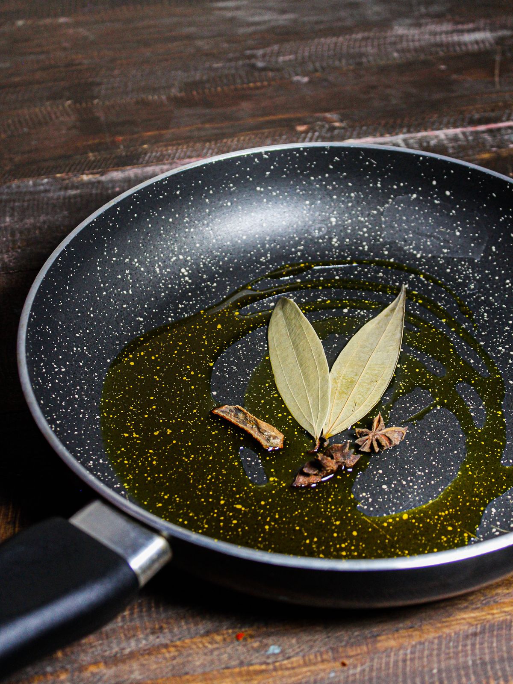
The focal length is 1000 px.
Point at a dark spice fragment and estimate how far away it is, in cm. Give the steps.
Location: (252, 426)
Edges: (216, 406), (282, 444)
Size in the image = √((282 − 216)² + (444 − 406)²) = 76 px
True size ≈ 3.2 cm
Depth = focal length × true size ÷ size in the image = 1000 × 3.2 ÷ 76 = 42.1 cm
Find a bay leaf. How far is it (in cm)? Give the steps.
Location: (365, 367)
Edges: (330, 436), (405, 287)
Size in the image = √((405 − 330)² + (436 − 287)²) = 167 px
True size ≈ 7.6 cm
Depth = focal length × true size ÷ size in the image = 1000 × 7.6 ÷ 167 = 45.5 cm
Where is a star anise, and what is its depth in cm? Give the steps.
Location: (325, 465)
Edges: (291, 485), (352, 450)
Size in the image = √((352 − 291)² + (485 − 450)²) = 70 px
True size ≈ 2.8 cm
Depth = focal length × true size ÷ size in the image = 1000 × 2.8 ÷ 70 = 40.0 cm
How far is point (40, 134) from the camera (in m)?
0.60
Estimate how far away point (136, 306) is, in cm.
48.2
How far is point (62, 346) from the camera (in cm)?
44.2
